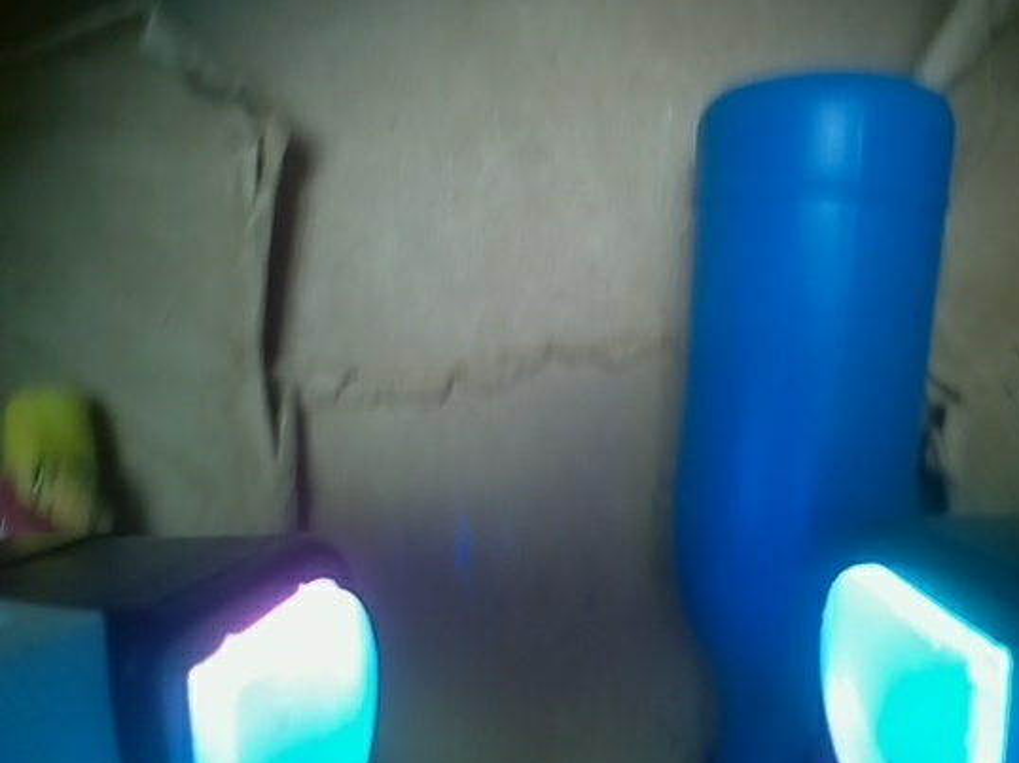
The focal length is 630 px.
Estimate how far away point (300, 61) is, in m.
0.099
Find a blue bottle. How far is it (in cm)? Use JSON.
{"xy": [822, 182], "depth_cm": 7.8}
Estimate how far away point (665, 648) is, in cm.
10.2
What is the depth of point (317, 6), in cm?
9.9
